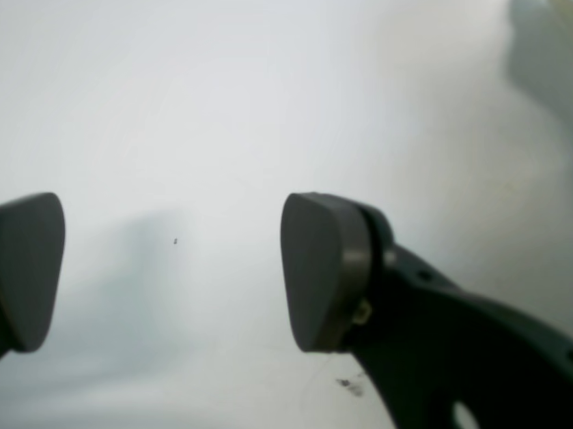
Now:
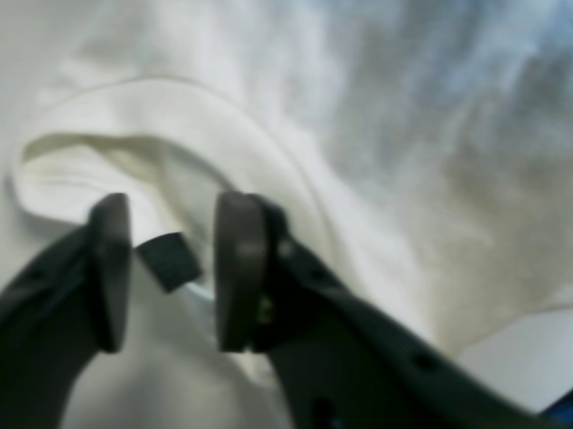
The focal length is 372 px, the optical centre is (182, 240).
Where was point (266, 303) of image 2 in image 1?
on the gripper
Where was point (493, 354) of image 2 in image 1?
out of view
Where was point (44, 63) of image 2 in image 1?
out of view
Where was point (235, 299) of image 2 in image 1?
on the gripper
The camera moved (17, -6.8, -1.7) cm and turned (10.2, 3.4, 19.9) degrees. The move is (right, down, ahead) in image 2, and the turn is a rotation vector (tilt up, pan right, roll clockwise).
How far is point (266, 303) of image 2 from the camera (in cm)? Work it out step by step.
Match in image 1: it moves with the camera, so can't triangulate
Depth ≈ 9.0 cm
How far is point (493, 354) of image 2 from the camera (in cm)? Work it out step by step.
Match in image 1: out of view, so can't triangulate
Depth ≈ 16.1 cm
